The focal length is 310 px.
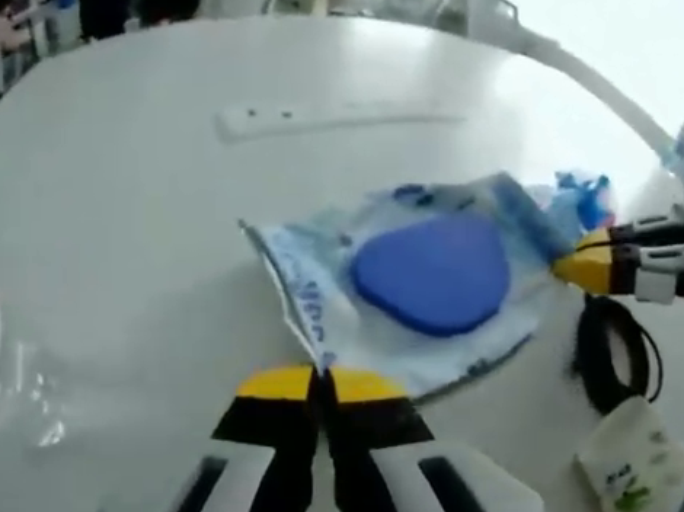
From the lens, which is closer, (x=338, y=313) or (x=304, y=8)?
(x=338, y=313)

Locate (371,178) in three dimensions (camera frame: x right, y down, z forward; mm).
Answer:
(23, -57, 223)

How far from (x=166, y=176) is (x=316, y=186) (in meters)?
0.109

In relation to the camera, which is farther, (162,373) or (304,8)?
(304,8)

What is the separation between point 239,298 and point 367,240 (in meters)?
0.076

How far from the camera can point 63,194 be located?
0.529 ft

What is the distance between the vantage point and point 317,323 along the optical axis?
12.4 cm

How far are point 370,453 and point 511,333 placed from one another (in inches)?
4.69

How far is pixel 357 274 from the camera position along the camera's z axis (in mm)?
155

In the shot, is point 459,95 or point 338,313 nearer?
point 338,313

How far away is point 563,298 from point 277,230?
20.7 cm

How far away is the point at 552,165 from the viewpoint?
0.317m

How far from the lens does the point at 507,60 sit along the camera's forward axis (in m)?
0.781

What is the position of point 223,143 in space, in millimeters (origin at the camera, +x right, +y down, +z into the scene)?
(-94, -89, 221)

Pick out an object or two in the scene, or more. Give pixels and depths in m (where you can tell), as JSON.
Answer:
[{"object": "coiled cable", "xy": [611, 354]}, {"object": "small packet", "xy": [633, 453]}, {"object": "worktop", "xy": [131, 185], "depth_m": 0.179}, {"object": "flat pouch", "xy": [422, 280], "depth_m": 0.159}, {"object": "power strip", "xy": [328, 120], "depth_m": 0.267}]

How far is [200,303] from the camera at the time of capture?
0.464 ft

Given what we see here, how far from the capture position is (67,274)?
0.424ft

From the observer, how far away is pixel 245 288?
0.152 meters
